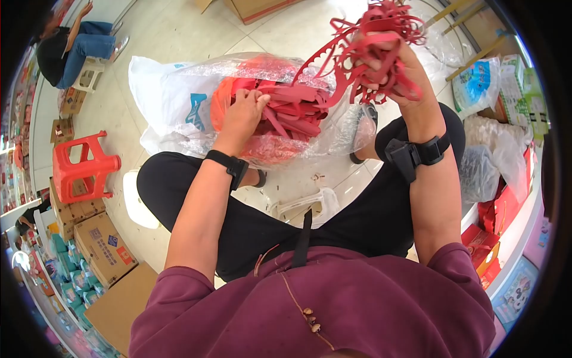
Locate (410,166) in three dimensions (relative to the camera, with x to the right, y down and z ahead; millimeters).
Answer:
(201, -17, 218)

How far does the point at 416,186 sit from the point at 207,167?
366mm

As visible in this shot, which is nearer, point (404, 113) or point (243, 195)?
point (404, 113)

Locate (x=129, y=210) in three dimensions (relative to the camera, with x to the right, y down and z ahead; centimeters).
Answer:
(-63.7, 14.6, 60.7)

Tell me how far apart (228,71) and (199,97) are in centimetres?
29.2

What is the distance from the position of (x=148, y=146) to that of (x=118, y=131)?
2.693ft

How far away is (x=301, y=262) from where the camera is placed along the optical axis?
28.6cm

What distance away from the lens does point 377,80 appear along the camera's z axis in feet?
0.555

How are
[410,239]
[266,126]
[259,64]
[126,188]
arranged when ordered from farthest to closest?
[126,188] > [266,126] > [259,64] > [410,239]

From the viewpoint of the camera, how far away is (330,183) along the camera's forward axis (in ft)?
2.450

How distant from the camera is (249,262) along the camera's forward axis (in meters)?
0.386

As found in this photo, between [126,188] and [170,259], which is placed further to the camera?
[126,188]

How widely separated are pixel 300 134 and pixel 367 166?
0.409 meters

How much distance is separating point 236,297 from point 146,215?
0.613m

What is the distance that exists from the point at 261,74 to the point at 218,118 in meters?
0.222

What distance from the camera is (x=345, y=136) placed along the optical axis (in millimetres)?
341

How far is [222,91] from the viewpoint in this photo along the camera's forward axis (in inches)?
18.23

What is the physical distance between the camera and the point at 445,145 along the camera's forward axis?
170mm

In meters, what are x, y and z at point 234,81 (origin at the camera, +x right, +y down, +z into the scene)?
(-0.108, -0.259, 0.441)

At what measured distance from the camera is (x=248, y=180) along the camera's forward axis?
68.3 centimetres

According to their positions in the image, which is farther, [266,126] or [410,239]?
[266,126]

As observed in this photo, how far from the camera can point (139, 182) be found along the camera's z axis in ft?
1.092

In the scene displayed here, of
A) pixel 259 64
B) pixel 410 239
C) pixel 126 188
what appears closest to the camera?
pixel 410 239
